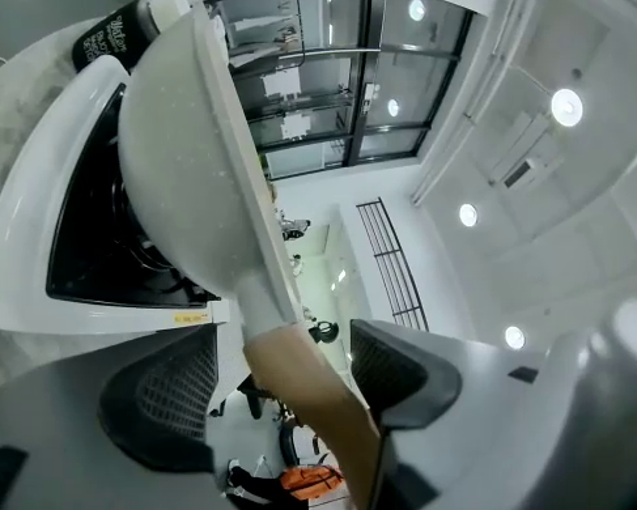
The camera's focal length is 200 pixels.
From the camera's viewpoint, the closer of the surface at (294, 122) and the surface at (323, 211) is the surface at (294, 122).
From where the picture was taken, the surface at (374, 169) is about 13.2 ft away.
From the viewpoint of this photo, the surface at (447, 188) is 14.1 ft away.
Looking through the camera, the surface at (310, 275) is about 22.6 ft away.
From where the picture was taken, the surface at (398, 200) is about 17.0 ft away.
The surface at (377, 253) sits 15.4 ft from the camera.
